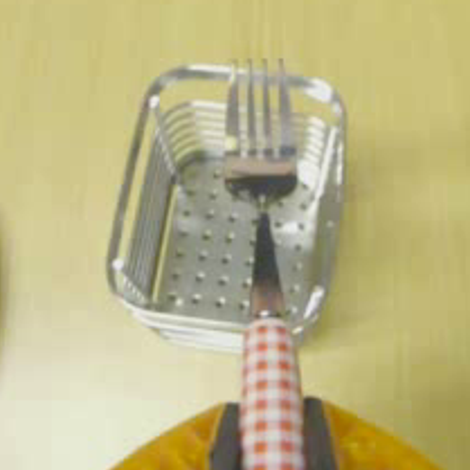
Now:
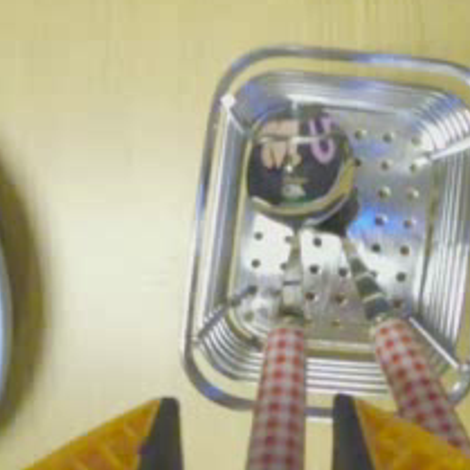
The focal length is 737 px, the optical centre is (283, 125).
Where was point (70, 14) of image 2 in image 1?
[43, 94]
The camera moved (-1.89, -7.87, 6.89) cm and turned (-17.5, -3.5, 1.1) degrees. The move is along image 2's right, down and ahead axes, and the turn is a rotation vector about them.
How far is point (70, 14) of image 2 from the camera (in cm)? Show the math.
Same point in image 1: (43, 94)
Lens distortion: too large to triangulate
Estimated depth ≈ 29.8 cm
